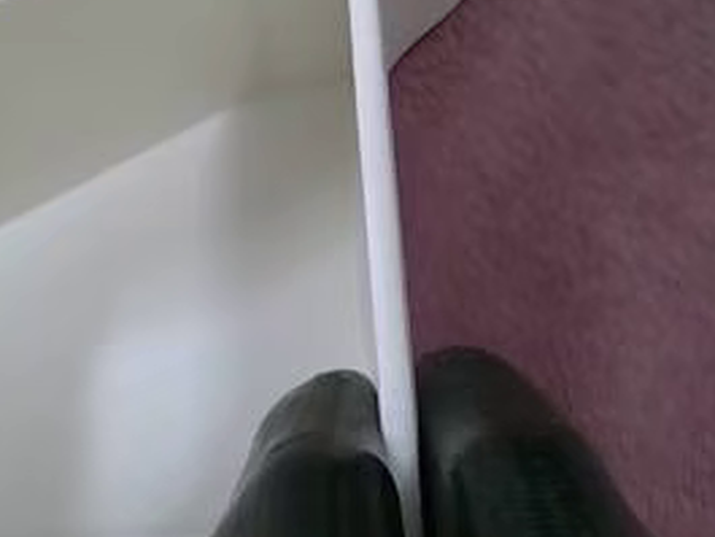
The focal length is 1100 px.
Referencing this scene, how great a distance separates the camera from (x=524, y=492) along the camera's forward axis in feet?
0.219

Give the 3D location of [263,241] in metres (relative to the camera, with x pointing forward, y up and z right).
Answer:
(0.148, 0.004, -0.013)

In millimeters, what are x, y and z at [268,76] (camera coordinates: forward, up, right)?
(156, 27, -13)

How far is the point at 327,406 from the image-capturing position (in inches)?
3.27

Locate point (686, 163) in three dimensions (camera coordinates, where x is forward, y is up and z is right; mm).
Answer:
(150, 14, 44)

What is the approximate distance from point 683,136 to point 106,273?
8.2 centimetres

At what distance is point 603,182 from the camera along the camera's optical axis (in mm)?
151

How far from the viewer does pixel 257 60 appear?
0.154m

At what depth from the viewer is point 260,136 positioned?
155 mm

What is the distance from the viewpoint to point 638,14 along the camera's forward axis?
0.533 ft

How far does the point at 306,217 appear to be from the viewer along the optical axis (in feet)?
0.476

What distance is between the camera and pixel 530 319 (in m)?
0.147

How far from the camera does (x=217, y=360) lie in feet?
0.478

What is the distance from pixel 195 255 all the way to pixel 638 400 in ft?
0.202
